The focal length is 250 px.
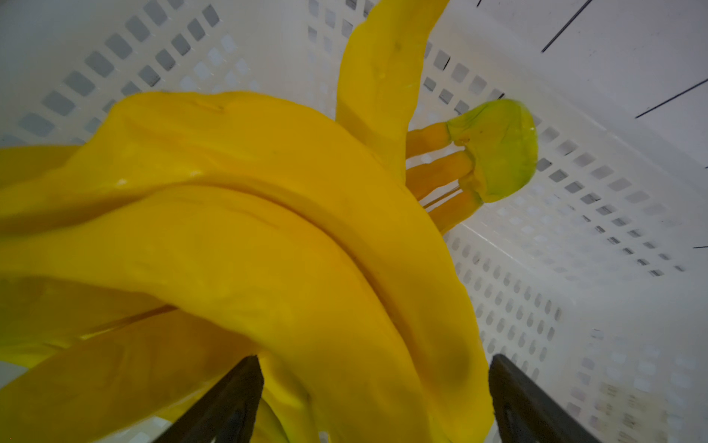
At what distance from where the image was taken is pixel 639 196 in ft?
0.41

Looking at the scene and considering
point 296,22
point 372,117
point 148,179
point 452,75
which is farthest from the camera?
point 296,22

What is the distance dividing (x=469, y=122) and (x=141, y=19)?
15.9cm

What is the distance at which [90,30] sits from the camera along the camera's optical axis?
0.11 m

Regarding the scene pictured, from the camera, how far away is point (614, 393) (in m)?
0.15

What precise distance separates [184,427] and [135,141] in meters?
0.07

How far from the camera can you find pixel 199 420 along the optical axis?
6.5 centimetres

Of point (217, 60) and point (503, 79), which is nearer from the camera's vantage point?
point (503, 79)

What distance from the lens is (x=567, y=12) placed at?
161 millimetres

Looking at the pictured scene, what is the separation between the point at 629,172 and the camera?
4.69 inches

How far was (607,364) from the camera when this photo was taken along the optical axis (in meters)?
0.16

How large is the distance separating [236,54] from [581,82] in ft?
0.80

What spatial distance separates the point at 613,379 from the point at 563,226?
95mm

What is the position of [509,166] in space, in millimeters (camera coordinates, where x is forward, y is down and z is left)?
(120, -25, -76)

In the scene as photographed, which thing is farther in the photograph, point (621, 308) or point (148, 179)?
point (621, 308)

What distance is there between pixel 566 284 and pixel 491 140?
148 mm

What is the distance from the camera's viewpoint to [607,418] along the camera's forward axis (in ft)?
0.47

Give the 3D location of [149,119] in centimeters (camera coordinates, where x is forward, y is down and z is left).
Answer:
(6.7, -2.4, 5.2)

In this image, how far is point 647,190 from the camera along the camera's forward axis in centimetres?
12.0

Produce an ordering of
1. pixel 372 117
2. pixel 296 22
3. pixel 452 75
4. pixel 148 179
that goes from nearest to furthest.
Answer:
pixel 148 179
pixel 372 117
pixel 452 75
pixel 296 22

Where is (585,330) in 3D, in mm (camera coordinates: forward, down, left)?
(181, 77, -174)

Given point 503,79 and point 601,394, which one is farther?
point 601,394

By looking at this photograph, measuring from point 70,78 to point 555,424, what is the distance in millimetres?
215
